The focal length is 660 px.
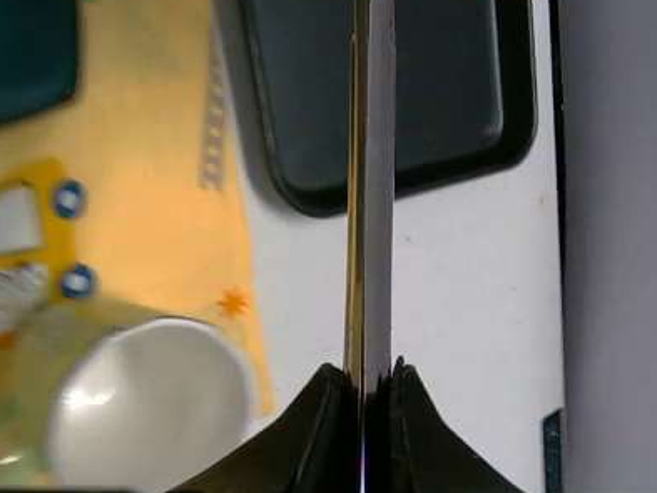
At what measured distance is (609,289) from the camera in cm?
56.4

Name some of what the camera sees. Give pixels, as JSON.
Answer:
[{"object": "thin blade", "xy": [368, 147]}]

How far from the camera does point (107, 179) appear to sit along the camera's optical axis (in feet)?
1.126

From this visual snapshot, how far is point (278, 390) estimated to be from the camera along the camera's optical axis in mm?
416

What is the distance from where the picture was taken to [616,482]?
58.5 centimetres

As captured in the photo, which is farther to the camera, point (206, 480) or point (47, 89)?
point (47, 89)

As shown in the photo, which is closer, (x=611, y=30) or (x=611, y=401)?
(x=611, y=30)

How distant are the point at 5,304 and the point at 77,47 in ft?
0.401

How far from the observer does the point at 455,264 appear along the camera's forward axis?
0.501m

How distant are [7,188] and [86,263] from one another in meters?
0.049

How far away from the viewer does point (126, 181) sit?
34.9 centimetres

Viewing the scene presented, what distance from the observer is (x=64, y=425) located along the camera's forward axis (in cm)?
23.9

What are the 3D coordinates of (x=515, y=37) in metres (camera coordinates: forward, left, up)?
(0.495, -0.141, 0.157)

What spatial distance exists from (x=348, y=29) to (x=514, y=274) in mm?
247

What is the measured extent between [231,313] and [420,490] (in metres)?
0.323

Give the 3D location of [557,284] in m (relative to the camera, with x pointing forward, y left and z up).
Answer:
(0.584, -0.211, -0.035)

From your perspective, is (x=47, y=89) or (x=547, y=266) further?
(x=547, y=266)

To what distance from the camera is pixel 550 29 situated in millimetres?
563
